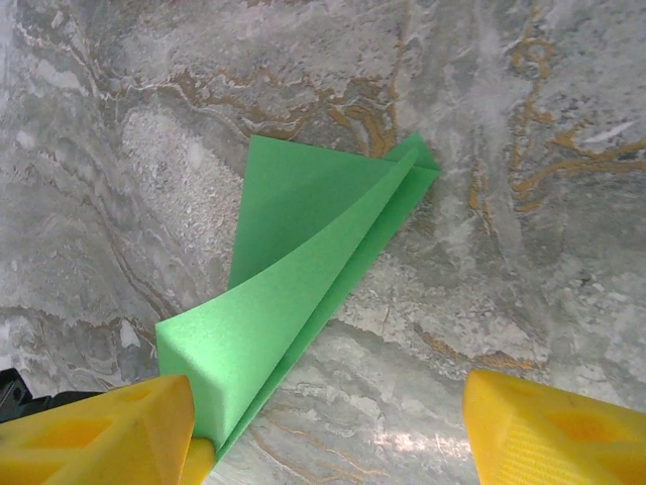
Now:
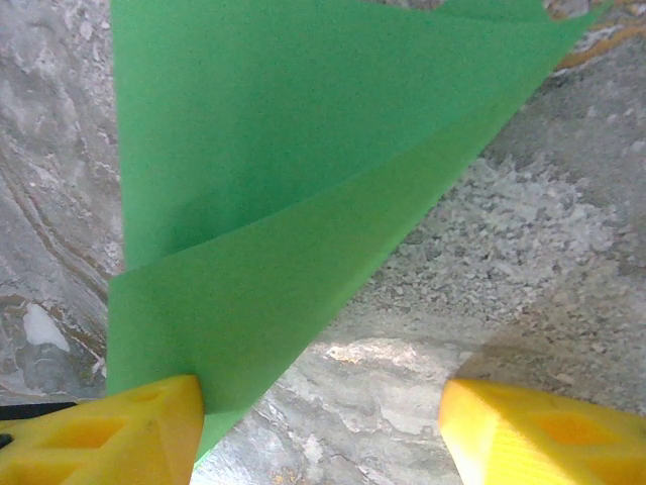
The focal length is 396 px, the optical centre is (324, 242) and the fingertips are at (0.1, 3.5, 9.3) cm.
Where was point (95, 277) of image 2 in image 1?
[157, 301]
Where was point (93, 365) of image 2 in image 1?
[150, 352]
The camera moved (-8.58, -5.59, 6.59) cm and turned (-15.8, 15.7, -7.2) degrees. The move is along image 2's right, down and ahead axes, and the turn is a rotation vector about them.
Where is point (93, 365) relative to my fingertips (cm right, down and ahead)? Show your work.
Match in image 1: (150, 352)
Lens distortion: small
Without the rotation = (150, 352) rotated by (15.8, -15.7, 7.2) degrees = (0, 216)
Shift in y = 216 − 365 = -149 px
Pixels from centre = 216 − 242 = -26 px
Depth = (focal length × move down − pixels from centre × move ahead) ÷ shift = (396 × (-5.59) − (-26) × 6.59) ÷ (-149) = (-2213.64 − (-171.34)) ÷ (-149) = -2042.3 ÷ (-149) = 13.7 cm
Right of the camera = (x − centre x) × depth ÷ focal length = (93 − 324) × 13.7 ÷ 396 = -8.0 cm
Down from the camera = (y − centre y) × depth ÷ focal length = (365 − 242) × 13.7 ÷ 396 = 4.3 cm
From the fingertips = (right, down, depth) − fingertips = (-8.0, 4.3, 13.7) − (0.1, 3.5, 9.3) = (-8.1, 0.8, 4.4) cm
Would closing now pinch that exact spot? no
